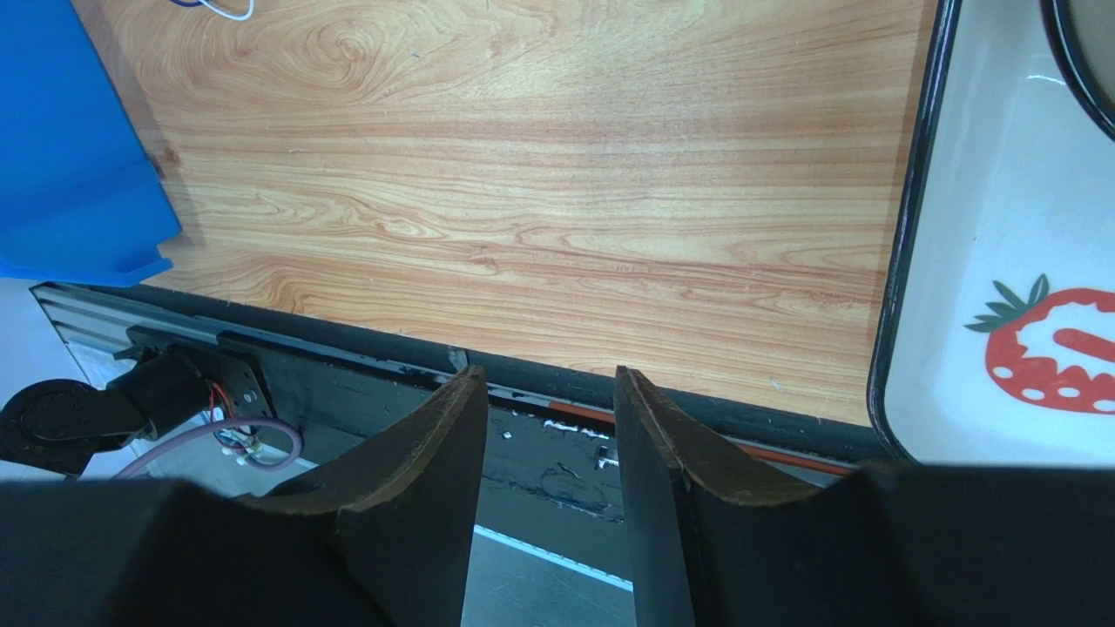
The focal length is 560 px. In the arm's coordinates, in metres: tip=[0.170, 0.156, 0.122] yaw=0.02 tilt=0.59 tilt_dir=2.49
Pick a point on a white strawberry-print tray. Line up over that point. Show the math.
White strawberry-print tray: at (993, 371)
Spot straight below the gripper: (675, 231)
Error right in the picture ~ 0.119 m
Error up in the picture ~ -0.029 m
Picture right, in the arm's axes = (cos(yaw), sin(yaw)) = (cos(0.02), sin(0.02)) = (1.000, 0.020)
Picture up, in the arm's axes = (-sin(yaw), cos(yaw)) = (-0.020, 1.000)
Move = error right * picture right + error up * picture up = 0.119 * (1.000, 0.020) + (-0.029) * (-0.020, 1.000) = (0.120, -0.027) m
Target = tip + move = (0.170, 0.156) + (0.120, -0.027) = (0.290, 0.129) m
Length of the move = sqrt(0.120**2 + (-0.027)**2) = 0.123 m
Already lined up (within 0.02 m)? 0.123 >= 0.02, so no
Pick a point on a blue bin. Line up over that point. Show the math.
Blue bin: at (87, 214)
Spot straight below the gripper: (675, 231)
Error right in the picture ~ -0.376 m
Error up in the picture ~ -0.033 m (measured parallel to the ground, though from here the point appears above the landing spot)
Picture right, in the arm's axes = (cos(yaw), sin(yaw)) = (cos(0.02), sin(0.02)) = (1.000, 0.020)
Picture up, in the arm's axes = (-sin(yaw), cos(yaw)) = (-0.020, 1.000)
Move = error right * picture right + error up * picture up = -0.376 * (1.000, 0.020) + (-0.033) * (-0.020, 1.000) = (-0.375, -0.041) m
Target = tip + move = (0.170, 0.156) + (-0.375, -0.041) = (-0.205, 0.115) m
Length of the move = sqrt((-0.375)**2 + (-0.041)**2) = 0.377 m
Already lined up (within 0.02 m)? 0.377 >= 0.02, so no
